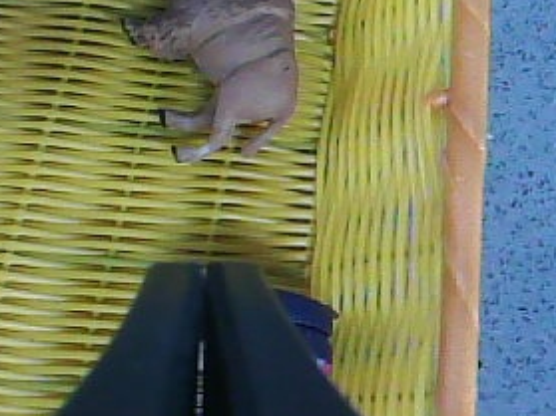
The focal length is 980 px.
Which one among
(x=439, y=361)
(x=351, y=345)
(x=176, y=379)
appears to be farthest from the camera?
(x=351, y=345)

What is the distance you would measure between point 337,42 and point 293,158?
4.9 cm

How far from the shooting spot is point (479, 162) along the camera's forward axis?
1.007 ft

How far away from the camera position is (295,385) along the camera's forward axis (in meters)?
0.086

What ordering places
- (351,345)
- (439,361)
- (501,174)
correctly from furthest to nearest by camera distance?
1. (501,174)
2. (351,345)
3. (439,361)

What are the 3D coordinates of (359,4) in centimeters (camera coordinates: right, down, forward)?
(3.1, -7.6, 36.5)

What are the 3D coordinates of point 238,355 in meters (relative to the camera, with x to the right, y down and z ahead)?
(-0.004, 0.013, 0.092)

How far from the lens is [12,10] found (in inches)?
14.22

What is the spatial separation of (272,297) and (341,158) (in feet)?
0.814

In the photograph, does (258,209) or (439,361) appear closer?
(439,361)

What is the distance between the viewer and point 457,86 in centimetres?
31.6

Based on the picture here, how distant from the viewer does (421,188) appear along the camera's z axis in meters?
0.316

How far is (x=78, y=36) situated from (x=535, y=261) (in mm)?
188

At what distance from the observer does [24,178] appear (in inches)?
13.75

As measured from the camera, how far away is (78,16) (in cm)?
36.4

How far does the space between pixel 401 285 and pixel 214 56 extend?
10.4 cm

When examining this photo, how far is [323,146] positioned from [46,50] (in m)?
0.110

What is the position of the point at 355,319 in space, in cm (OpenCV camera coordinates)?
(2.5, 3.6, 32.8)

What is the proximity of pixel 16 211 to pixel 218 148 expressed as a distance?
0.247ft

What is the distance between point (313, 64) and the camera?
1.209 ft

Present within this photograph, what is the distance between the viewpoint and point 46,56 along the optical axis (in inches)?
14.15

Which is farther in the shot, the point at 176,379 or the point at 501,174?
the point at 501,174
